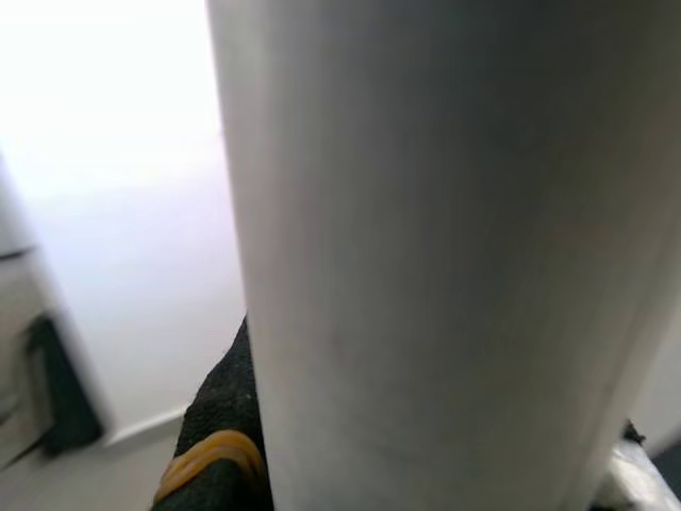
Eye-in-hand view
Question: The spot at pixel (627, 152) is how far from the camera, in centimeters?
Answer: 4.1 centimeters

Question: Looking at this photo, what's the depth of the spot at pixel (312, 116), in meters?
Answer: 0.043 meters

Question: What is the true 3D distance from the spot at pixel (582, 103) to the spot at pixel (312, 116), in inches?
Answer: 1.0 inches

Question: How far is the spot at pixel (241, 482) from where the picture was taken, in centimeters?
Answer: 5.9 centimeters

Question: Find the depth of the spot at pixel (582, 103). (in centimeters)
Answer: 3.9 centimeters

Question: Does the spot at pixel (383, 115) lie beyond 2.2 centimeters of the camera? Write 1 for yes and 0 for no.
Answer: 1

